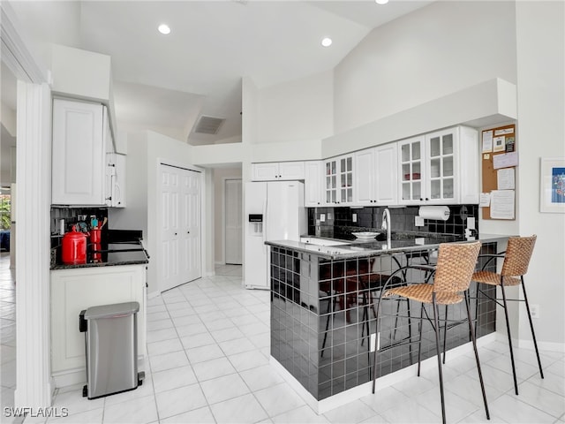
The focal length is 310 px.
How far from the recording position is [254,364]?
8.67 feet

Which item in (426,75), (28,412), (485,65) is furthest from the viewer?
(426,75)

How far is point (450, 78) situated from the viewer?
3588 millimetres

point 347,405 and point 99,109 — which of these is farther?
point 99,109

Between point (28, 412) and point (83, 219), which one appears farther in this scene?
point (83, 219)

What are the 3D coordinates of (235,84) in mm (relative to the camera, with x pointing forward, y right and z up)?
(5668, -864, 2334)

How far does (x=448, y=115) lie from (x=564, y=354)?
244cm

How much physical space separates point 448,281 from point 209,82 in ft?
16.8

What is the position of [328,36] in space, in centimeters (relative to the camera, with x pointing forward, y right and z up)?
(471, 70, 266)

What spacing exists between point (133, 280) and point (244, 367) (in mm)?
1156

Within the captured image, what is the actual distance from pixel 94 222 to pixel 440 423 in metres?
3.63

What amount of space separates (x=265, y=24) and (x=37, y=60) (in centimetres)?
324

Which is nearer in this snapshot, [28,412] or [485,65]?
[28,412]

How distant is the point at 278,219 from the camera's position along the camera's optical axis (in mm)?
5094

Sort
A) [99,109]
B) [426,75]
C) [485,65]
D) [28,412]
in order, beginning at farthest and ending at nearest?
[426,75]
[485,65]
[99,109]
[28,412]

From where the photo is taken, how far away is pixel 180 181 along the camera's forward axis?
17.7ft

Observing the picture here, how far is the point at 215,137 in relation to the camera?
7.91m

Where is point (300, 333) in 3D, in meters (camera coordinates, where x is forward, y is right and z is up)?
(2.22, 0.13, -0.87)

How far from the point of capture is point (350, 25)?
4.57 metres

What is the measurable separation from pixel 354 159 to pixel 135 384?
145 inches

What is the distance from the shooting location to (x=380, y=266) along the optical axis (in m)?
2.31

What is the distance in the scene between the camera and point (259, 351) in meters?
2.89

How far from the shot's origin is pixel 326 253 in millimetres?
1916
